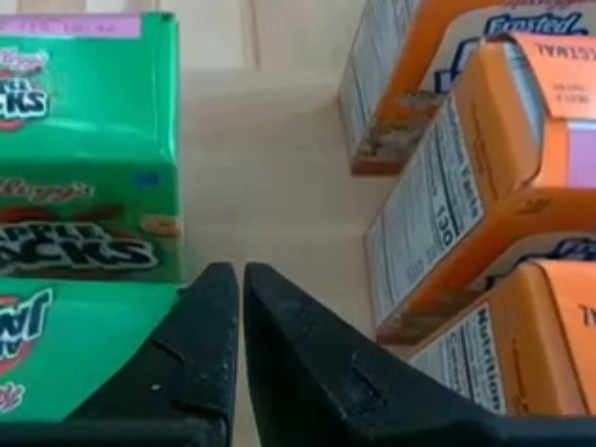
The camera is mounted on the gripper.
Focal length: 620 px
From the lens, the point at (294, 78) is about 28.5cm away.
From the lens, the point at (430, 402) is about 6.5cm away.
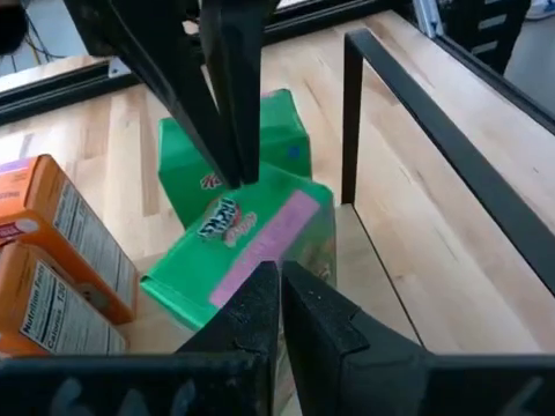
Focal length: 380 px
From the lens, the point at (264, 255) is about 13.0cm away.
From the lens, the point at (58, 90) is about 55.2cm away.
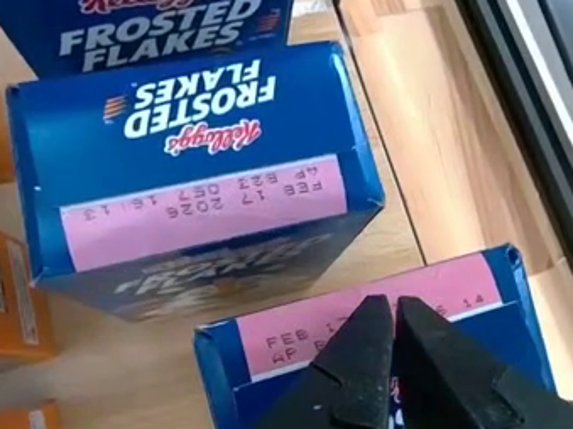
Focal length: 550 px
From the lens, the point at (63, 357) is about 21.8cm away.
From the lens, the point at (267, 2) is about 14.9cm away.
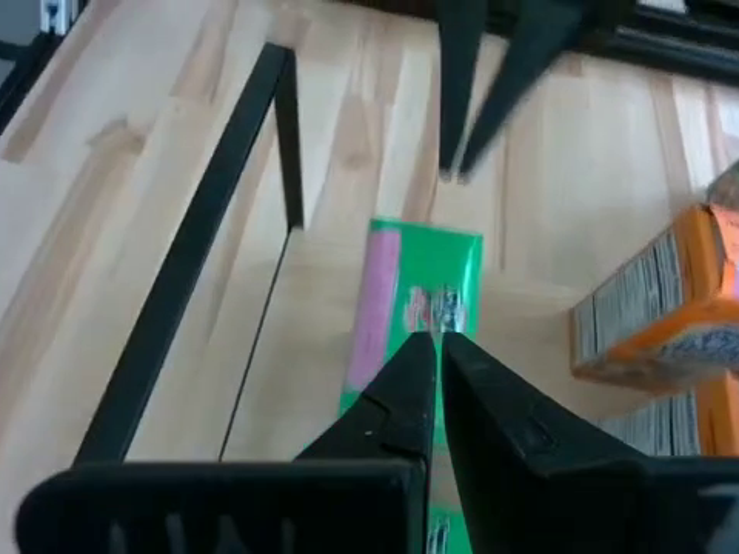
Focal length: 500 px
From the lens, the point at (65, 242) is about 33.9cm away.
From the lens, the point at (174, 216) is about 35.6cm away.
